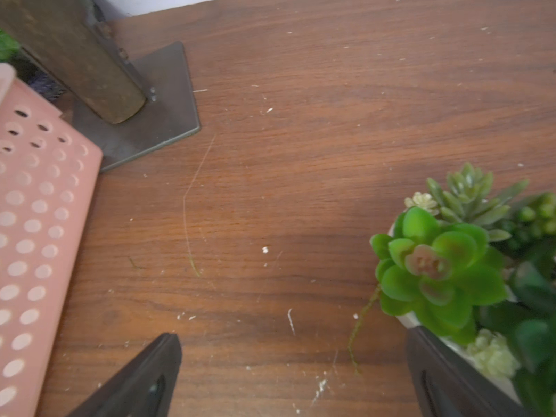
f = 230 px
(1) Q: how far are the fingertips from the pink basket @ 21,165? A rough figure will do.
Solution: roughly 9 inches
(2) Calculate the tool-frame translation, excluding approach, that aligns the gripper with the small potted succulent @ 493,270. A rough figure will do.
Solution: 3 inches to the right, 1 inch up
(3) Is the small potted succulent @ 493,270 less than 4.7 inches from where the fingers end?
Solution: Yes
